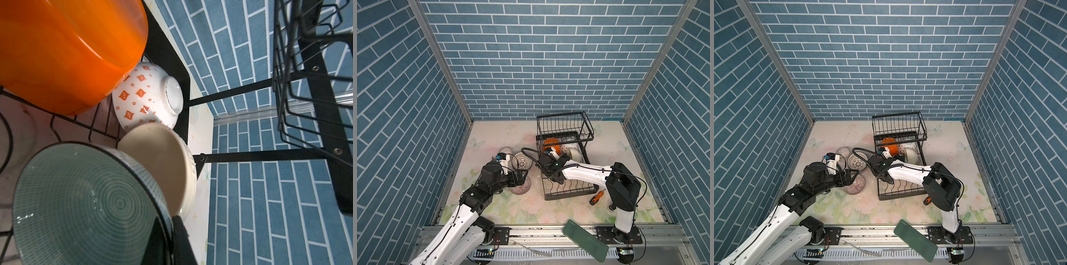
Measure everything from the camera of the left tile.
Q: Say how far the green bowl at [88, 201] is from point [21, 191]. Reply in plain English.
A: The Euclidean distance from the green bowl at [88, 201] to point [21, 191] measures 1.9 in.
Q: Say how far point [60, 47] is from the orange bowl at [47, 50]. Reply in plain English.
A: The Euclidean distance from point [60, 47] to the orange bowl at [47, 50] measures 0.3 in.
Q: Say how far the diamond-patterned bowl at [141, 98] is from point [42, 193]. Reply in plain English.
A: The Euclidean distance from the diamond-patterned bowl at [141, 98] to point [42, 193] measures 4.8 in.
